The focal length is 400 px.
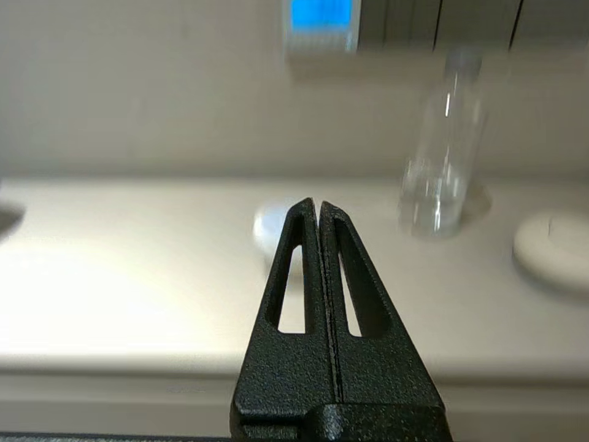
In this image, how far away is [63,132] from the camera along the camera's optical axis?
544 mm

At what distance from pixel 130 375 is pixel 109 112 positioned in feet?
1.178

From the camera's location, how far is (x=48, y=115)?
0.530 meters

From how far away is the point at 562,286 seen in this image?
1.237 ft

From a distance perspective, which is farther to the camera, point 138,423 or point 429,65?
point 429,65

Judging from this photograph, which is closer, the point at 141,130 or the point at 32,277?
the point at 32,277

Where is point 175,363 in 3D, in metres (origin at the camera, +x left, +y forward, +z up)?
(0.096, 0.318, -0.115)

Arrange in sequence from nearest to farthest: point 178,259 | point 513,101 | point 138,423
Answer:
1. point 138,423
2. point 178,259
3. point 513,101

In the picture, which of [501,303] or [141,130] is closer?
[501,303]

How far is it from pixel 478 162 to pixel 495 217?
0.108 meters

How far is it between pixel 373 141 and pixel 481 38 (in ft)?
0.544

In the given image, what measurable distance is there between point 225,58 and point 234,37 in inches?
1.03

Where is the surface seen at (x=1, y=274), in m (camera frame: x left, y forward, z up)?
(0.307, 0.405, -0.056)

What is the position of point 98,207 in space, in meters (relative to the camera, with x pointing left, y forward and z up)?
(0.247, 0.494, 0.017)

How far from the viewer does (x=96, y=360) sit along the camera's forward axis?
0.321 meters

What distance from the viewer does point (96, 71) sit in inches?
19.40

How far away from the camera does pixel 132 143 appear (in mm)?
550

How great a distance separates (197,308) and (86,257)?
0.153 meters

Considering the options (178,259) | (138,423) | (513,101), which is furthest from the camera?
(513,101)

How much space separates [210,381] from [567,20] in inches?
19.89

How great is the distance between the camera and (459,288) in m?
0.388

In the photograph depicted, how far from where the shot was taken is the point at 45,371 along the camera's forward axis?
1.056 ft

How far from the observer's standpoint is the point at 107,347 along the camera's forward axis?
33.1cm
